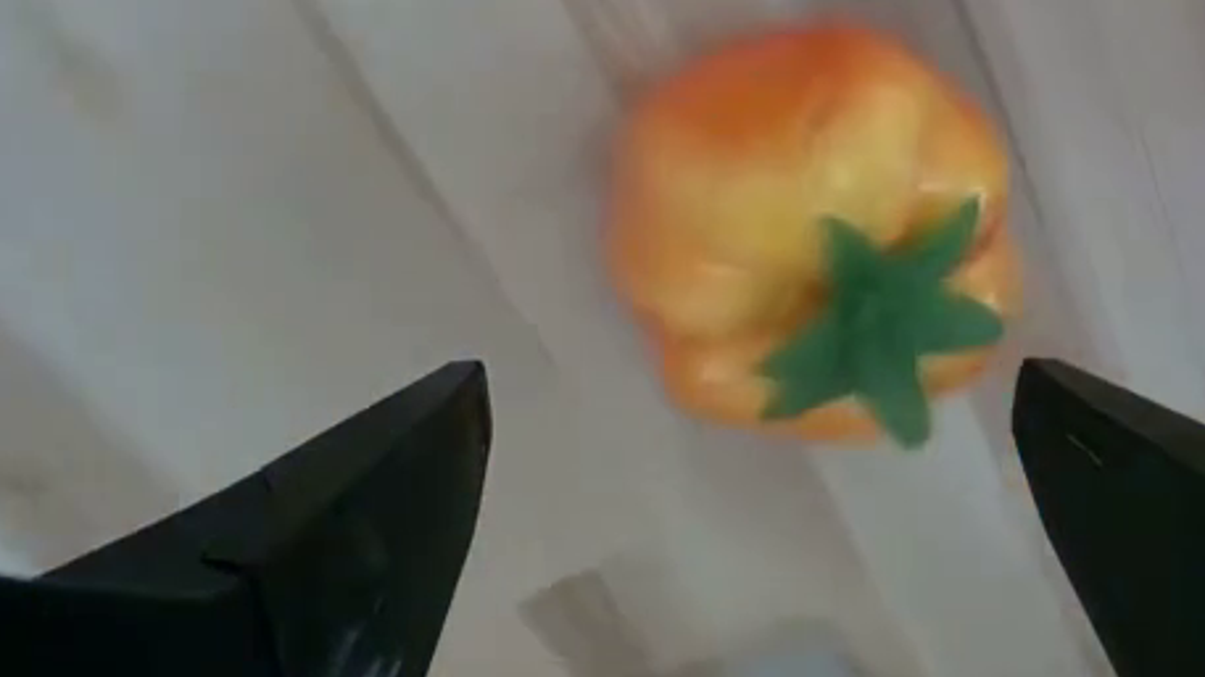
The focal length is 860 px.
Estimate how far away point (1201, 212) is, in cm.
21.7
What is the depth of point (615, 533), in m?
0.22
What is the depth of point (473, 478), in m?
0.10
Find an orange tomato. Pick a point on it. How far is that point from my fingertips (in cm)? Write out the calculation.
Where the fingertips would meet: pixel (755, 403), depth ≈ 10.9 cm
Orange tomato: pixel (813, 248), depth ≈ 13.6 cm
Forward = object depth - fingertip depth = 13.6 - 10.9 = 2.7 cm
Right of the fingertips ≈ 1.2 cm
Down from the fingertips ≈ -2.0 cm
Total distance = √(forward² + right² + down²) = √(2.7² + 1.2² + (-2.0)²) = 3.6 cm
